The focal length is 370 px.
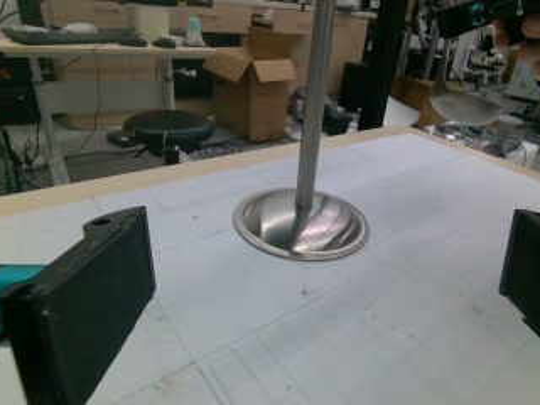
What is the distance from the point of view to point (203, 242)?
36.6cm

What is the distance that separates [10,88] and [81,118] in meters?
0.41

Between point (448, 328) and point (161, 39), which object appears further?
point (161, 39)

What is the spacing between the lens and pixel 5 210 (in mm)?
396

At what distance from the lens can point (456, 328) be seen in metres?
0.28

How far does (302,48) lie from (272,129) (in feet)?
2.31

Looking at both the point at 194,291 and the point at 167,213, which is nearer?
the point at 194,291

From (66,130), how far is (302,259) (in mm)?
2345

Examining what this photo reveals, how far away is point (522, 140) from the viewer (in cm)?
216.2

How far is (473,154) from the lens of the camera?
2.185 feet

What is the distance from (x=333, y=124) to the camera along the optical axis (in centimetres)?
259.6

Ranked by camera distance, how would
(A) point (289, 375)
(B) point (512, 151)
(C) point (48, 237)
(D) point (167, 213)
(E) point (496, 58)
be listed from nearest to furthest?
(A) point (289, 375)
(C) point (48, 237)
(D) point (167, 213)
(B) point (512, 151)
(E) point (496, 58)

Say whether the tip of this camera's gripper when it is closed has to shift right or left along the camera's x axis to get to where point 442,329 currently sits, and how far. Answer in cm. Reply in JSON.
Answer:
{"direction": "right", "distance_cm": 12.1}

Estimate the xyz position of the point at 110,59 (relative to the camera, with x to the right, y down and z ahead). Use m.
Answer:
(-0.920, -0.827, 2.167)

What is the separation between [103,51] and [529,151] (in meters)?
2.38

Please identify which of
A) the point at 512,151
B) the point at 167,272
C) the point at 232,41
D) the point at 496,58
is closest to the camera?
the point at 167,272

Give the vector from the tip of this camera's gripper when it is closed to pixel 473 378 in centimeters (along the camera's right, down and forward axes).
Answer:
(12.5, 11.5, 13.1)

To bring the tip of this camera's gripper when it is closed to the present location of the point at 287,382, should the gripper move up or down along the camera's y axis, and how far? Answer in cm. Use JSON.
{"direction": "down", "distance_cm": 10.9}

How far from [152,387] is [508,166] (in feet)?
2.17

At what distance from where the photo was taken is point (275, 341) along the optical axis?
26.4cm

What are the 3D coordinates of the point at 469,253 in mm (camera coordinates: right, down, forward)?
(212, 54, 374)

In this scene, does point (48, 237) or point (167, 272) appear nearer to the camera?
point (167, 272)

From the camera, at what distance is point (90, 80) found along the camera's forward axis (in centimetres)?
221.9

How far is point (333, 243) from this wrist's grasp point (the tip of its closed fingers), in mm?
262

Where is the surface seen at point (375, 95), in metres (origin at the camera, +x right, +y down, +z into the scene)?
(0.507, -0.514, 1.728)

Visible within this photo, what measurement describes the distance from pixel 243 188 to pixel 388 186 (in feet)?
0.67

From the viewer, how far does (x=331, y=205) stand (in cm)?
43.4
